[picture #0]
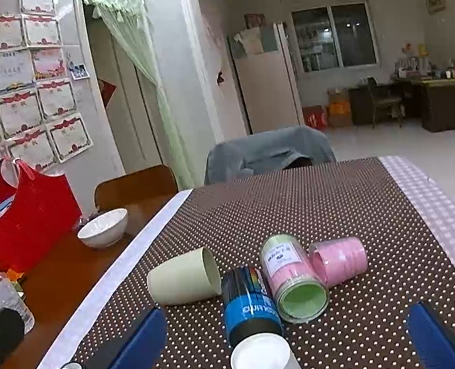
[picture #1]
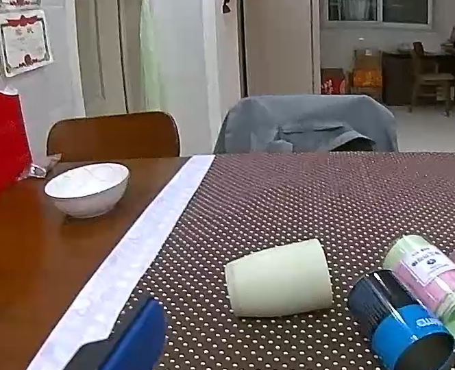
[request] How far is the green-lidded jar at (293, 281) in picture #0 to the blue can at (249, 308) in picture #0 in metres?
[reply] About 0.06 metres apart.
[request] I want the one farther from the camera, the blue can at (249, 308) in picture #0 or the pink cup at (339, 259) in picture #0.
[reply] The pink cup is farther.
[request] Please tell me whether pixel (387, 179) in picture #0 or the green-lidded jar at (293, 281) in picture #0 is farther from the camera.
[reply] Pixel (387, 179) in picture #0, it's more distant.
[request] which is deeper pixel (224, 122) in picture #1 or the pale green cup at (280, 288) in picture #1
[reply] Farther: pixel (224, 122) in picture #1
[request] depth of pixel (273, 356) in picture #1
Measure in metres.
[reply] Roughly 0.39 metres from the viewpoint.
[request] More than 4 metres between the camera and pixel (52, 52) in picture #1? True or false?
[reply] False.
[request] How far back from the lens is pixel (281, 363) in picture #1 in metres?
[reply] Around 0.38 metres.
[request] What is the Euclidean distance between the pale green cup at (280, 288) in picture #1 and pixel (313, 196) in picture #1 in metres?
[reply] The distance is about 0.34 metres.
